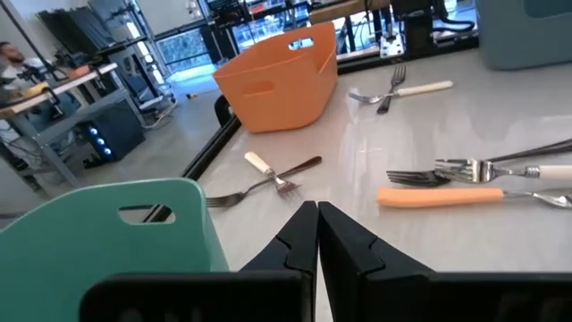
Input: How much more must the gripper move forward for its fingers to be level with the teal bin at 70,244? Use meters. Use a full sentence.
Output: Only counting the approach direction, the teal bin at 70,244 is forward of the fingertip plane by 0.126 m.
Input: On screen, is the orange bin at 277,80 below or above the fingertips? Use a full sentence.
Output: In the photo, the orange bin at 277,80 is above the fingertips.
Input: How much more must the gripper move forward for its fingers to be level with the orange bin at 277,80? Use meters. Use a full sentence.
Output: Only counting the approach direction, the orange bin at 277,80 is forward of the fingertip plane by 0.373 m.
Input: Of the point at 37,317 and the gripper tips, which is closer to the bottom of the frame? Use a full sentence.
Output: The point at 37,317 is closer to the bottom edge than the gripper tips.
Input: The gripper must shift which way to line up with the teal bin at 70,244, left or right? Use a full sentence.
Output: The lateral correction needed for the teal bin at 70,244 is to the left.
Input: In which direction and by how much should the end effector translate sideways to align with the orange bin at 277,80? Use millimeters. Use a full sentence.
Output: The arm's lateral step to align the jaws with the orange bin at 277,80 is 29 mm left.
